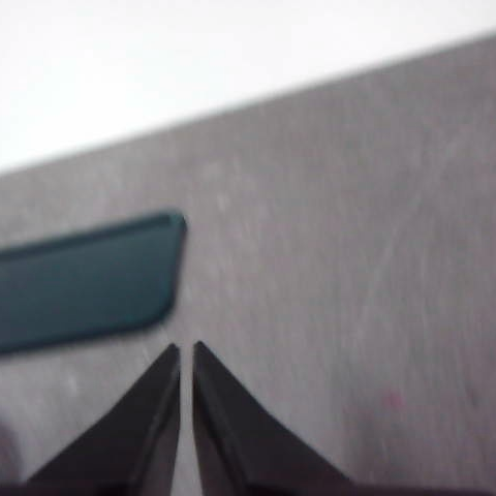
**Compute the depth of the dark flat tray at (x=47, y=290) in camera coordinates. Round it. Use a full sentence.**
The camera's distance to the dark flat tray comes out to 0.42 metres.

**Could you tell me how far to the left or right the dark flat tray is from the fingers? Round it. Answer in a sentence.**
The horizontal offset in the image from the tool tip to the dark flat tray is 0.13 metres to the left.

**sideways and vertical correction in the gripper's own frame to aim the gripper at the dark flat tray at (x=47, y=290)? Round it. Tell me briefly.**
You'd move 0.13 metres to the left and 0.12 metres down.

